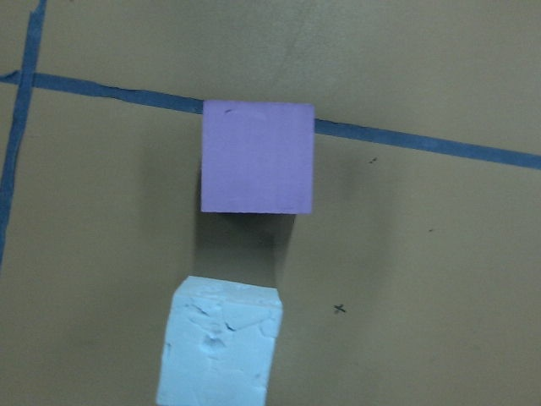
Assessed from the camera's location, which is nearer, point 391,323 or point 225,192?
point 225,192

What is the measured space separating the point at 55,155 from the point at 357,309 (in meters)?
0.231

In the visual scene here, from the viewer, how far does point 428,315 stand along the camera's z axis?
0.276m

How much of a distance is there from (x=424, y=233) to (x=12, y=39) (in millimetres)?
311

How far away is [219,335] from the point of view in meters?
0.207

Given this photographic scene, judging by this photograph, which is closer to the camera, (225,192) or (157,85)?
(225,192)

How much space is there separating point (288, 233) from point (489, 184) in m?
0.148

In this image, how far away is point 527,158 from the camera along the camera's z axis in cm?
28.0

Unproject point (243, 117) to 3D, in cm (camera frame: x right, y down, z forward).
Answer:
(-1.5, -4.5, 20.8)

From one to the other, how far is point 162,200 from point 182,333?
3.78 inches

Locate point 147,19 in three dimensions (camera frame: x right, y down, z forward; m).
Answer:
(-0.084, -0.124, 0.265)

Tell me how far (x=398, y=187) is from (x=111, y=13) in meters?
0.230

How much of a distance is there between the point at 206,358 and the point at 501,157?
240mm

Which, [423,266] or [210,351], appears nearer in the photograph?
[210,351]

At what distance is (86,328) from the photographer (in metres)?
0.262

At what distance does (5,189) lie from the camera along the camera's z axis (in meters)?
0.259

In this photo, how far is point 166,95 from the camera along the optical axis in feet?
0.872

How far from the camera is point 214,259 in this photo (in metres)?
0.267

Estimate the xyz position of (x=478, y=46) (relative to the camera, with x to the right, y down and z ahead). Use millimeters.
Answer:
(148, -111, 279)

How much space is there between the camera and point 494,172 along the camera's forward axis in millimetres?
279

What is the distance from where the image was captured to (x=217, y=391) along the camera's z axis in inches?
8.06
